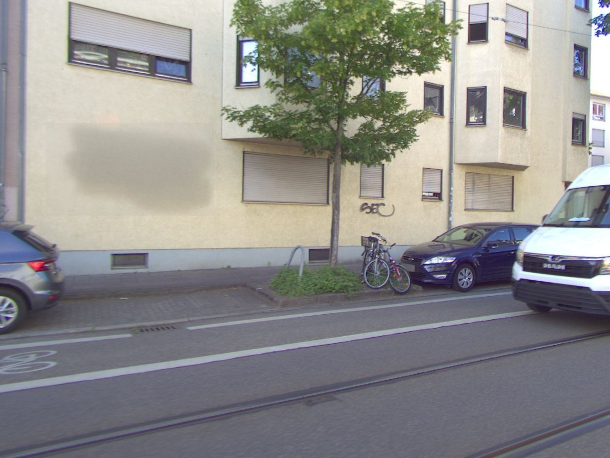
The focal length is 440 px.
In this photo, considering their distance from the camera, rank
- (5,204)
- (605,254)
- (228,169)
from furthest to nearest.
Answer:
(228,169)
(5,204)
(605,254)

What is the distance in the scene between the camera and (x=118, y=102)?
10.3m

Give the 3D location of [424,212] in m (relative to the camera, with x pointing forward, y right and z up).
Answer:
(14.25, 3.95, 0.51)

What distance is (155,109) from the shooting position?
1059 centimetres

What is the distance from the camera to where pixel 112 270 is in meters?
10.3

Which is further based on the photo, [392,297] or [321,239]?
[321,239]

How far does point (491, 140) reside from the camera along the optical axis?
14.2 meters

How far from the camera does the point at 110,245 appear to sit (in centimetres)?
1032

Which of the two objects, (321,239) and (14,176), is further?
(321,239)

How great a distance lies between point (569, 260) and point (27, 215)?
33.6 feet

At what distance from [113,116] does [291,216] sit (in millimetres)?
4855

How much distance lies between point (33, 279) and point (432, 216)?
37.1ft

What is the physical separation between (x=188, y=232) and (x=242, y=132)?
2703mm

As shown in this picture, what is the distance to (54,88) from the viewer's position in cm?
977

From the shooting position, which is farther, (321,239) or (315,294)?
(321,239)

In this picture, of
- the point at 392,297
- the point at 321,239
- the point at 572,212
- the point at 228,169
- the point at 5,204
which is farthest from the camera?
the point at 321,239

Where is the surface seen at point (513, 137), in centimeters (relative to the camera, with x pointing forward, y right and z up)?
(1452, 716, 302)

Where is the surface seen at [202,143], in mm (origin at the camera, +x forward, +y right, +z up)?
(11062, -2508, 2011)

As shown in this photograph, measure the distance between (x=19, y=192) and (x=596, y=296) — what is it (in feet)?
35.1

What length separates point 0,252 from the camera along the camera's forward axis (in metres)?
6.39

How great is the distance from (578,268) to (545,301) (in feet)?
4.26

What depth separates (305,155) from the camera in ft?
40.3

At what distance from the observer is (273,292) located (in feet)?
28.4
